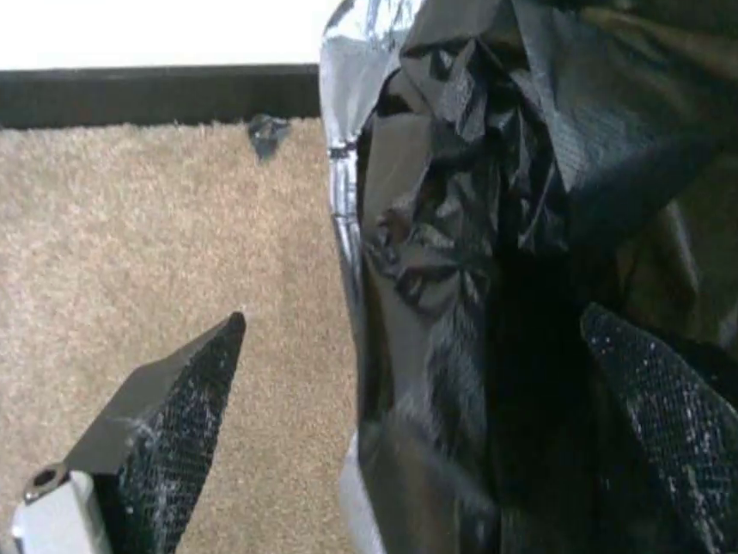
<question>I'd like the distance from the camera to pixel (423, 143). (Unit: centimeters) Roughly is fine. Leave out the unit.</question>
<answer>11</answer>
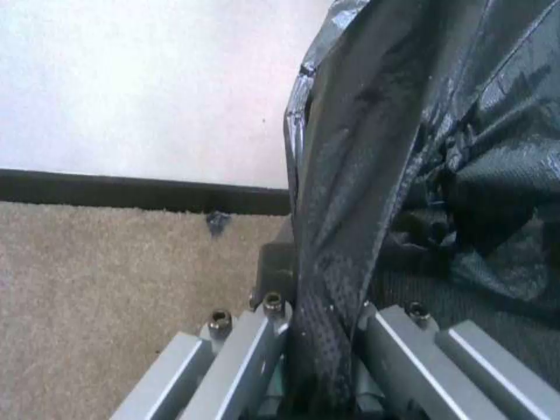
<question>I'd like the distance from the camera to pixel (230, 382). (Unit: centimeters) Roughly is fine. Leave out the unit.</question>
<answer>7</answer>
